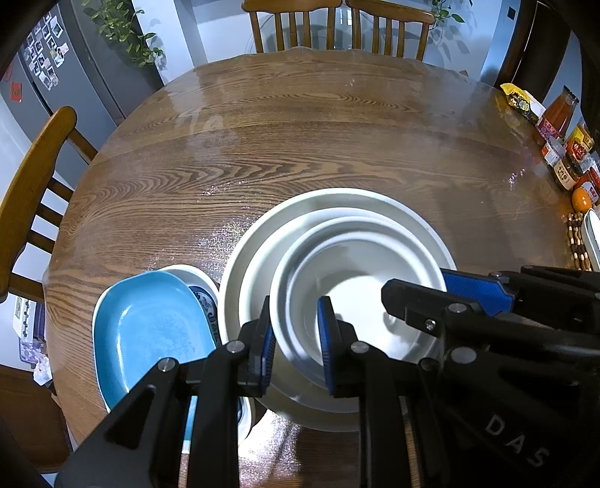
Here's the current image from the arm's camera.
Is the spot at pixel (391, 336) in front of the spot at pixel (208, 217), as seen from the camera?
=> yes
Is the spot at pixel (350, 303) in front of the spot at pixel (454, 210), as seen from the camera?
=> yes
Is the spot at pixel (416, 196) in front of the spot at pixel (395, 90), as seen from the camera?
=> yes
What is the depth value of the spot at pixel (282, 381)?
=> 9.6 cm
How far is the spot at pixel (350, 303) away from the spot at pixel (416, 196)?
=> 13.5 cm
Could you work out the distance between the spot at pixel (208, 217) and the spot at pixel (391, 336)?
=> 18.4 cm
